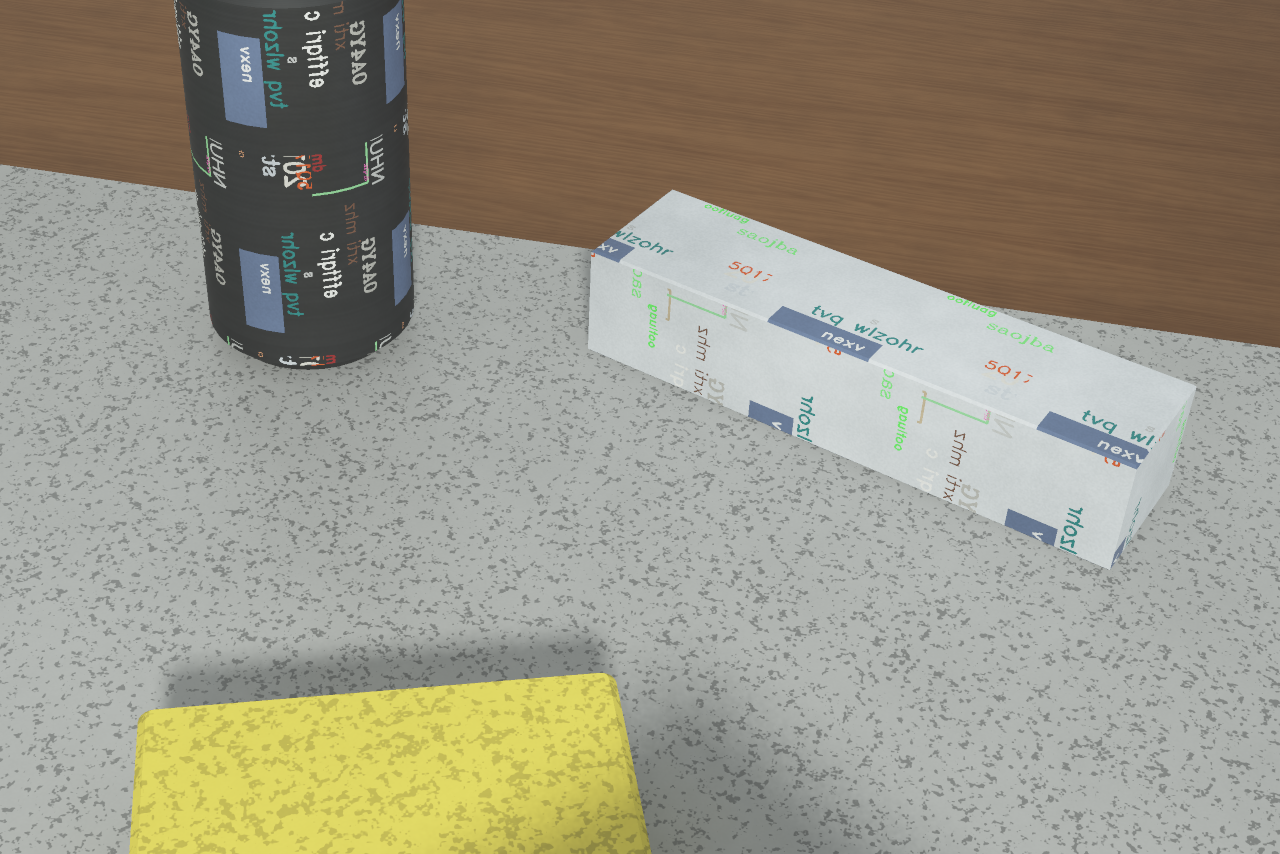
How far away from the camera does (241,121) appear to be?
1.786 feet

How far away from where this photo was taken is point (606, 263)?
0.594 metres

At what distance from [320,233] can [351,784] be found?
0.200 m

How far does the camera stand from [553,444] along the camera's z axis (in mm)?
580

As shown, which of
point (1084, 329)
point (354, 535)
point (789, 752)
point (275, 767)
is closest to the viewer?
point (275, 767)

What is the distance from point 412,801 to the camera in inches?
16.60

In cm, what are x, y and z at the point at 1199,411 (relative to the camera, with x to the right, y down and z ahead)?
(17.9, -0.5, 60.8)

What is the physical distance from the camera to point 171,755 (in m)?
0.429

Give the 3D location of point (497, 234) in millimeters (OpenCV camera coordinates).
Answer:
(-152, -205, 2022)

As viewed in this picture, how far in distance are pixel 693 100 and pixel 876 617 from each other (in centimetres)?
180.6

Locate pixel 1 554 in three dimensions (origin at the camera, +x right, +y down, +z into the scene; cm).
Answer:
(-17.8, 3.6, 53.0)

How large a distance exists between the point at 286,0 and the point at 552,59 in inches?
72.95

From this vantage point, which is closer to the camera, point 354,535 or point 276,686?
point 276,686

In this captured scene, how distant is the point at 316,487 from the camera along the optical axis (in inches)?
21.99

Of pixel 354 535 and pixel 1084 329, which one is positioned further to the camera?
pixel 1084 329

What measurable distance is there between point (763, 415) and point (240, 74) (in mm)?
187

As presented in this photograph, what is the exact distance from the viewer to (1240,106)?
2327 mm

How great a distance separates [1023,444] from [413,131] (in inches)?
67.90

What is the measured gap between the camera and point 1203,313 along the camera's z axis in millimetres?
1964

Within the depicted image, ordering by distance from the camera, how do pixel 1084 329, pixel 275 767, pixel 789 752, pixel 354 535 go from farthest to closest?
pixel 1084 329
pixel 354 535
pixel 789 752
pixel 275 767

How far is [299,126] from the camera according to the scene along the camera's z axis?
544 mm

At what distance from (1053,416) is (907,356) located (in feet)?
0.154
